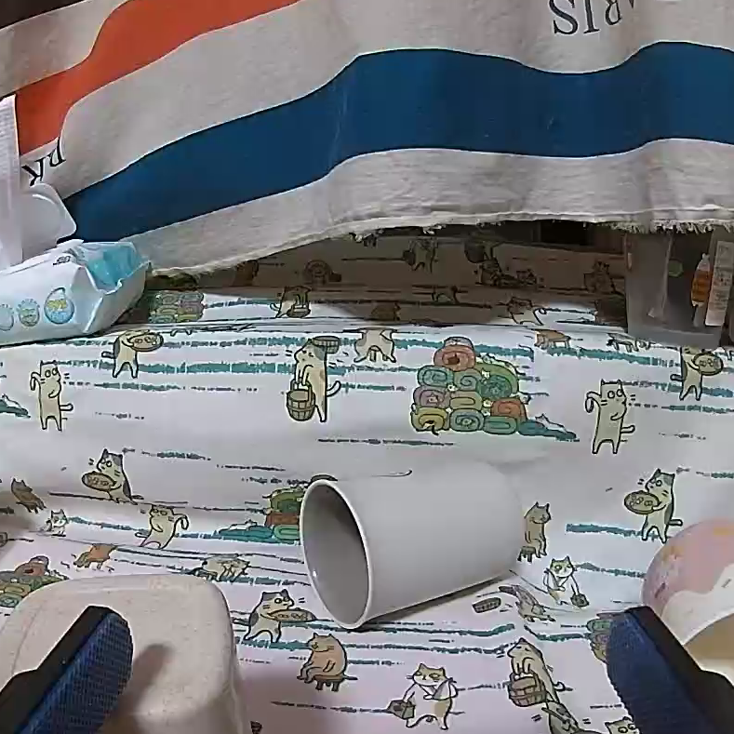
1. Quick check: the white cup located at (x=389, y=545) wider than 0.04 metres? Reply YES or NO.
YES
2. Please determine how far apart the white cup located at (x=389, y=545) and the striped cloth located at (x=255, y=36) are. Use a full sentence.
The distance separating the white cup located at (x=389, y=545) and the striped cloth located at (x=255, y=36) is roughly 0.355 metres.
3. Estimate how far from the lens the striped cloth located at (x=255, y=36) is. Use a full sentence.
The distance from the camera to the striped cloth located at (x=255, y=36) is 0.326 metres.
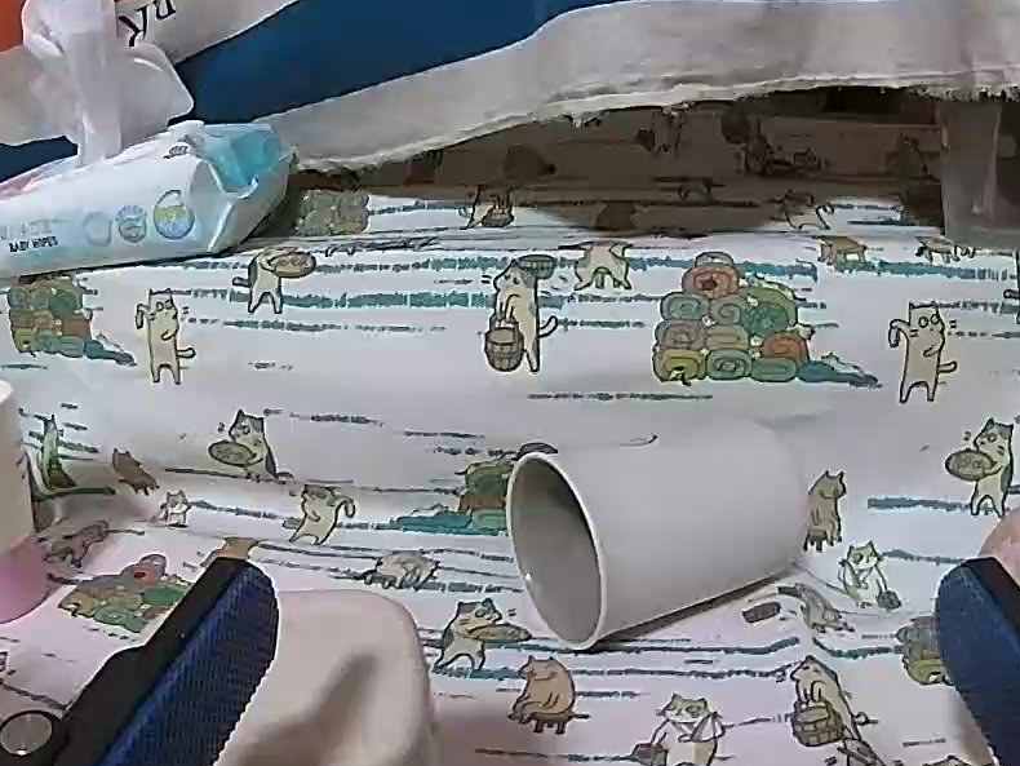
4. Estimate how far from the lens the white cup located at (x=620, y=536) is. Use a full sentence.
The distance from the camera to the white cup located at (x=620, y=536) is 0.282 metres.
